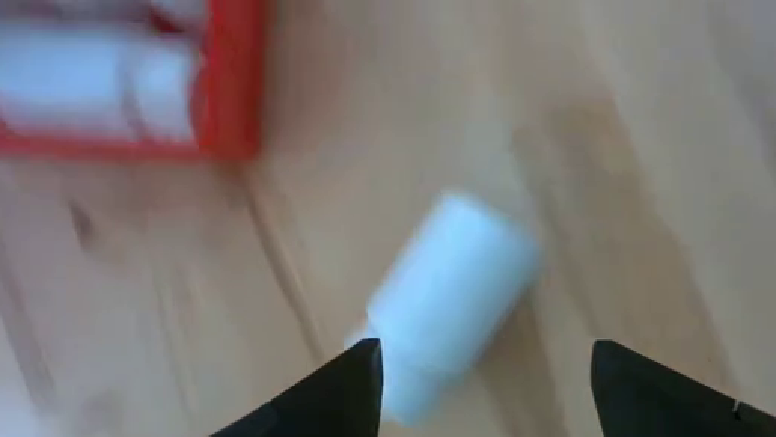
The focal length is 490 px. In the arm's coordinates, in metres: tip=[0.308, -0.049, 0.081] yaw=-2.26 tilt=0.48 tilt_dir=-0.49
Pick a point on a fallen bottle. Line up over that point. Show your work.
Fallen bottle: pixel (448, 303)
Where the gripper would land: (492, 350)
Error right in the image: about -0.013 m
Error up in the image: about 0.016 m
Image right, in the arm's axes = (cos(yaw), sin(yaw)) = (cos(-2.26), sin(-2.26)) = (-0.636, -0.772)
Image up, in the arm's axes = (-sin(yaw), cos(yaw)) = (0.772, -0.636)
Move = error right * image right + error up * image up = -0.013 * (-0.636, -0.772) + 0.016 * (0.772, -0.636) = (0.021, 0.000) m
Goal = tip + move = (0.308, -0.049) + (0.021, 0.000) = (0.329, -0.049) m
Distance to move = sqrt(0.021^2 + 0.000^2) = 0.021 m
Lined up before moving (within 0.02 m)? 0.021 >= 0.02, so no
